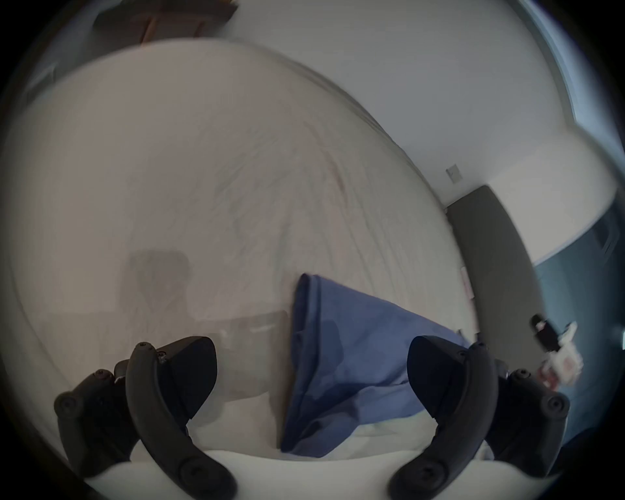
Is the camera more than 60 millimeters away from the surface at (x=225, y=343)? Return a boolean.
True

depth of the surface at (x=377, y=243)
Roughly is fine. Reply in plain English.
Around 249 millimeters.

which is nearer, the surface at (x=158, y=298) or the surface at (x=435, y=160)
Reply in plain English.
The surface at (x=158, y=298) is closest.

camera to the surface at (x=356, y=185) longer than camera to the surface at (x=189, y=199)? Return a boolean.
True

depth of the surface at (x=299, y=254)
Roughly is fine. Reply in plain English.
It's about 157 millimeters away.

